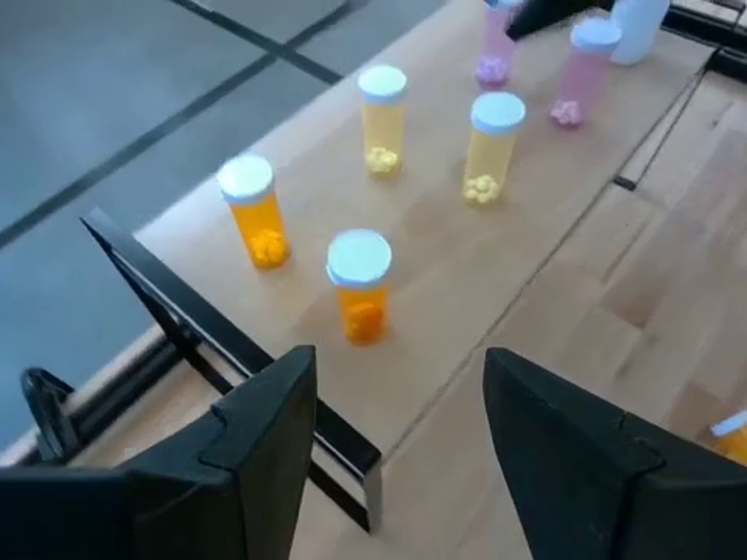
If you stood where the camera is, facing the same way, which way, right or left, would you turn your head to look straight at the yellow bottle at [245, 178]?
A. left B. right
A.
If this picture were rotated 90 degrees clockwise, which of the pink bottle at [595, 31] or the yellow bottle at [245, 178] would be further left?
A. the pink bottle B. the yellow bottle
B.
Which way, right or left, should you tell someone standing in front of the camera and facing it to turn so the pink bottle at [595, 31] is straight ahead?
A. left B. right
A.
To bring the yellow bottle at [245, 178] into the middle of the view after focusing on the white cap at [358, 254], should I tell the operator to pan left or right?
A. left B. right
A.
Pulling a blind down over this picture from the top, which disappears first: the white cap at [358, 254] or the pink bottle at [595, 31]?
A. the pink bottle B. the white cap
A.
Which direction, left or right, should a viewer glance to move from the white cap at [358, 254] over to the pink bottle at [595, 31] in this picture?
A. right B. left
A.
